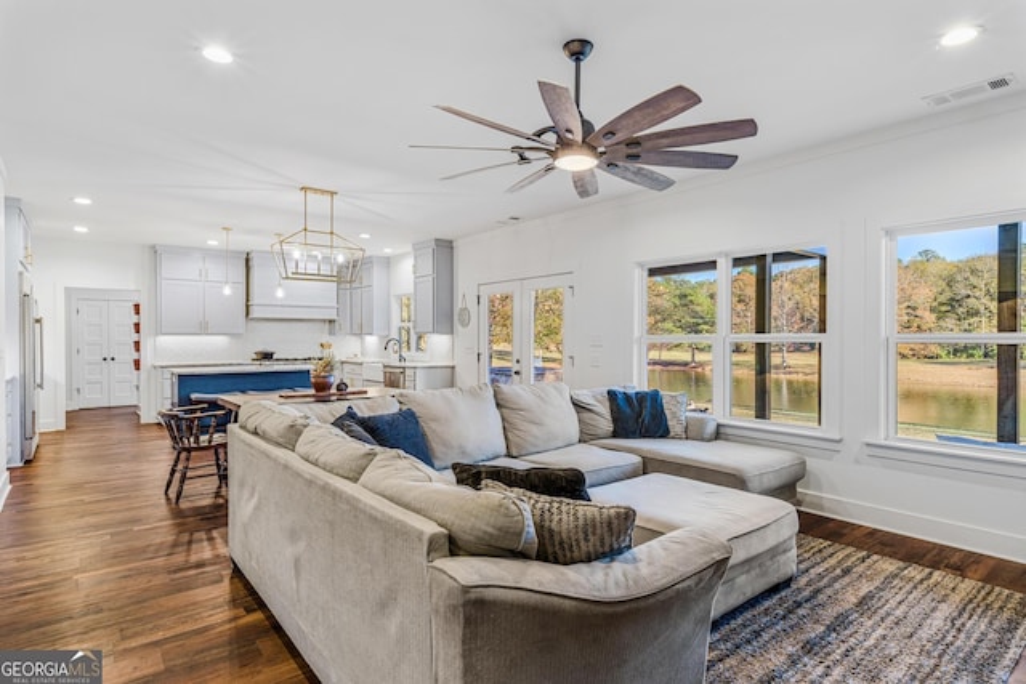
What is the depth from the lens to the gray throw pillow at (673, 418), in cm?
445.3
